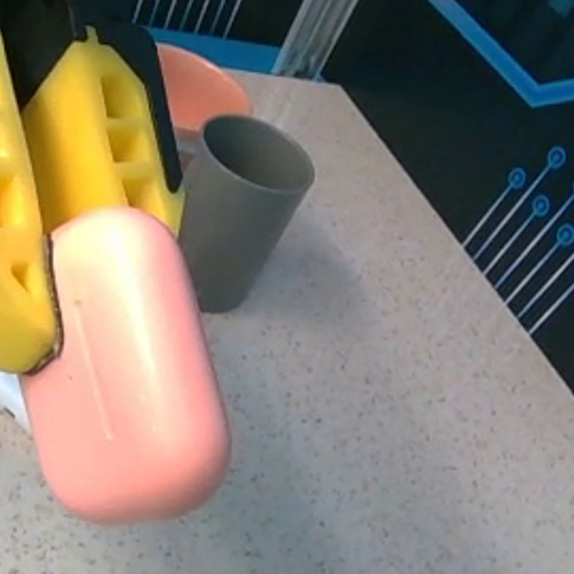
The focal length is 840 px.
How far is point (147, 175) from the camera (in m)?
0.184
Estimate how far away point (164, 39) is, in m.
0.879
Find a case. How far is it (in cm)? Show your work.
Location: (120, 368)
Edge pixels: (72, 222), (150, 518)
Apparent size = sqrt((150 - 72)^2 + (518 - 222)^2) = 306 px
Real size ≈ 5.7 cm
Distance from the camera = focal length * real size / apparent size = 840 * 5.7 / 306 = 15.6 cm
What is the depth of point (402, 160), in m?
0.866
